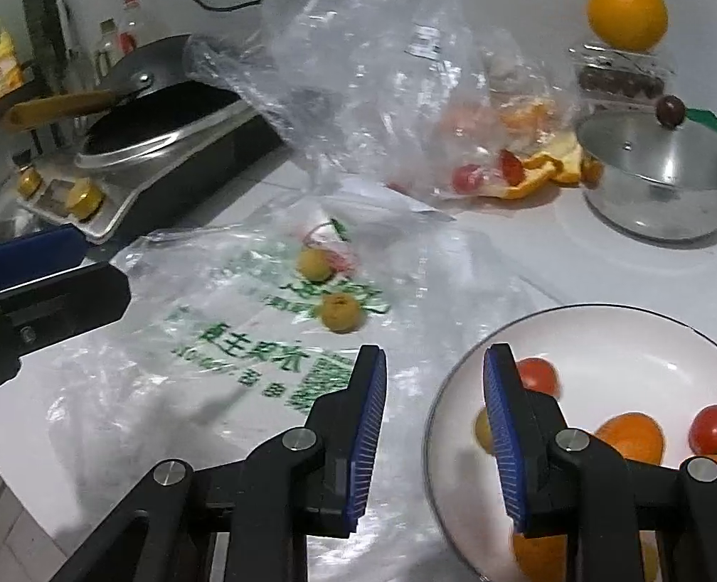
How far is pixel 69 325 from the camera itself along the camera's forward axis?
114mm

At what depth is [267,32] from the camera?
0.321 metres

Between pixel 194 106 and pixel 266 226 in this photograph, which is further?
pixel 194 106

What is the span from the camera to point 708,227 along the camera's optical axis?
0.266 meters

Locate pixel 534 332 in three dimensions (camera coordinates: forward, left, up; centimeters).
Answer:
(23.2, -9.8, -2.5)

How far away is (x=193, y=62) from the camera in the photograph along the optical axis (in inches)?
18.87

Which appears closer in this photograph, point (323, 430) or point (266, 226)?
point (323, 430)

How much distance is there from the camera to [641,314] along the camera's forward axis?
8.44 inches

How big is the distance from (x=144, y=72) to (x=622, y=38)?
0.597m

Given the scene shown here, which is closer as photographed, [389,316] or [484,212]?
[389,316]

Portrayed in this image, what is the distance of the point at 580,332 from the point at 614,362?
0.094 feet

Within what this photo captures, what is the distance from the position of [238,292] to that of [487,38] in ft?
1.240

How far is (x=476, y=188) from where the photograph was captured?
36.1 centimetres

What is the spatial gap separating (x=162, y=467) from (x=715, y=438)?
0.736 ft

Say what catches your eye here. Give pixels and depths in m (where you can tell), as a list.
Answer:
- white plate (711, 345): 0.184 m
- orange (627, 12): 0.326 m
- lidded steel pot (665, 174)

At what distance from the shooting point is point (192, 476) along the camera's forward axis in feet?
0.254

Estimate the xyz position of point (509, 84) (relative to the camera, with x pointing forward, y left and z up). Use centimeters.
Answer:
(39.8, -15.2, 21.4)

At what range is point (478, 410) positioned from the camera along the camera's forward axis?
0.215m
